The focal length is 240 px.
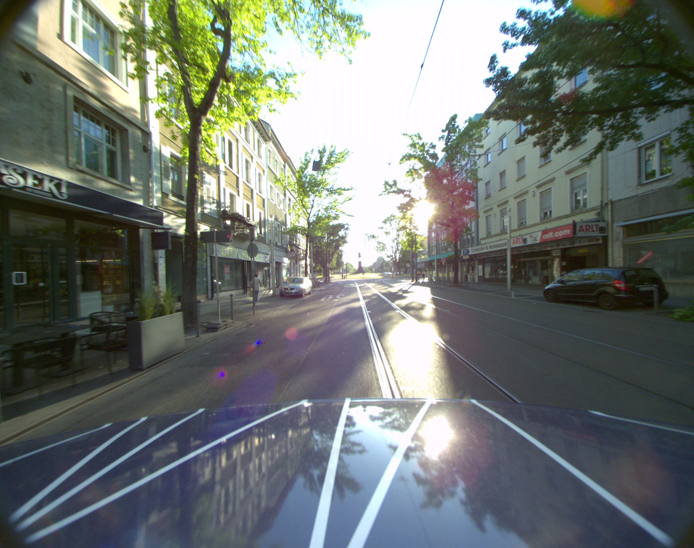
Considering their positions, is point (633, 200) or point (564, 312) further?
point (633, 200)

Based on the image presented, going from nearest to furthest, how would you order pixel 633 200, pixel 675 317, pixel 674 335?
pixel 674 335 < pixel 675 317 < pixel 633 200

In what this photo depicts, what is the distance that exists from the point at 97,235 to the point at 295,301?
964 cm

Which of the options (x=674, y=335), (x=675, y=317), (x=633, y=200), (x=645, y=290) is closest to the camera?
(x=674, y=335)

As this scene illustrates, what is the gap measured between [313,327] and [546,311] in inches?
383

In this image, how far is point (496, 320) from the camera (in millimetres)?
8406

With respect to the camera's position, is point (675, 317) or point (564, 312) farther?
point (564, 312)

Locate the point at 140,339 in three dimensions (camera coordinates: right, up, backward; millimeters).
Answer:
(-3515, -1070, -4127)

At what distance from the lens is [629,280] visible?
9262 mm

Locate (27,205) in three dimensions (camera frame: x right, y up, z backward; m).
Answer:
(-8.12, 1.81, -6.17)

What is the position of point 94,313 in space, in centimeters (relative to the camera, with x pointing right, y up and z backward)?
(-876, -126, -840)

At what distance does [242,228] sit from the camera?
18.1 metres

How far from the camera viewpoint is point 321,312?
10839 millimetres

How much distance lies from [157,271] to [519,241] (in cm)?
2267

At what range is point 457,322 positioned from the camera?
815 centimetres

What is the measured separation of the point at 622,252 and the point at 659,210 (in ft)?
7.96

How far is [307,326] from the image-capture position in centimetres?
809

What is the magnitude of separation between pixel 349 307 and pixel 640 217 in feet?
49.7

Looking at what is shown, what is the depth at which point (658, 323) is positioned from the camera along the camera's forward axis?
24.4 ft

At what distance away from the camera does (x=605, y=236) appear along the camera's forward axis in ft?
45.0

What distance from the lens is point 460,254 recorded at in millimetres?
28486

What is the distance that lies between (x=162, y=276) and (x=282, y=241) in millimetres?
19312
